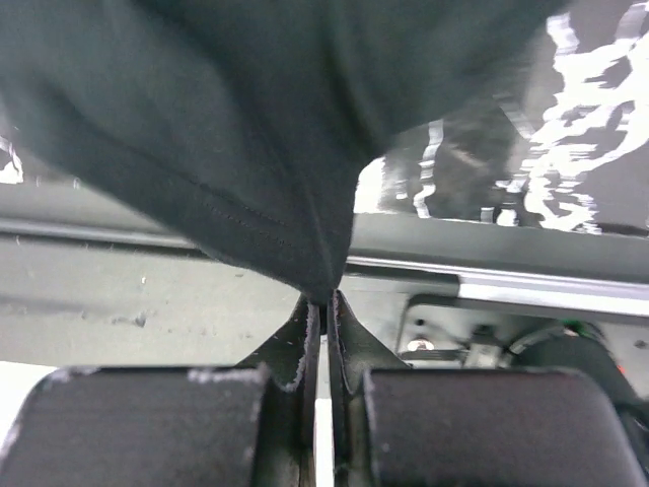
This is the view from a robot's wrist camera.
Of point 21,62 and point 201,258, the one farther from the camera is point 201,258.
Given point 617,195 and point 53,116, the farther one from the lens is point 617,195.
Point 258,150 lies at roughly 0.18 m from the camera.
